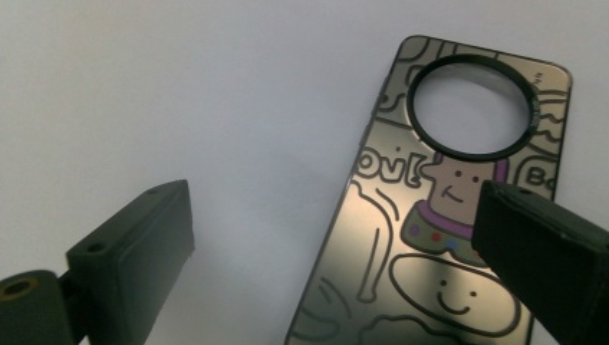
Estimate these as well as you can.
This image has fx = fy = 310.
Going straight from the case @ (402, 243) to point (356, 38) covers five inches.
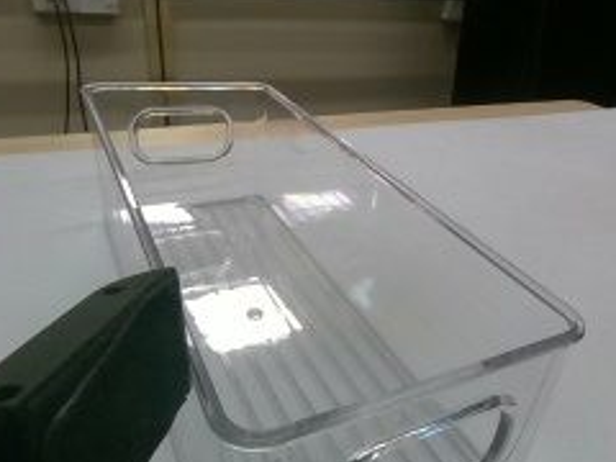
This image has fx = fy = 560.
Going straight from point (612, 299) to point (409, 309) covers five inches.
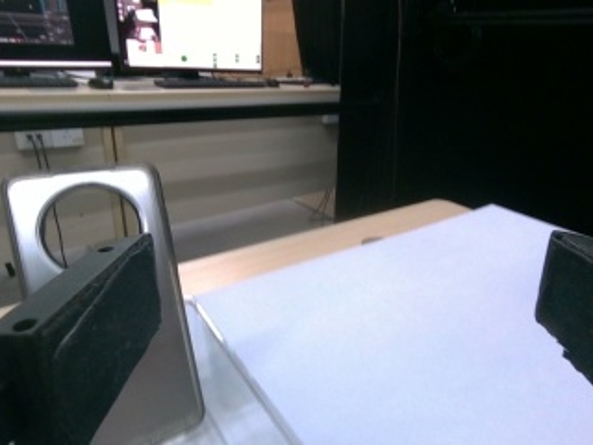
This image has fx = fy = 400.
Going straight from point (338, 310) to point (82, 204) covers forty-nine inches.
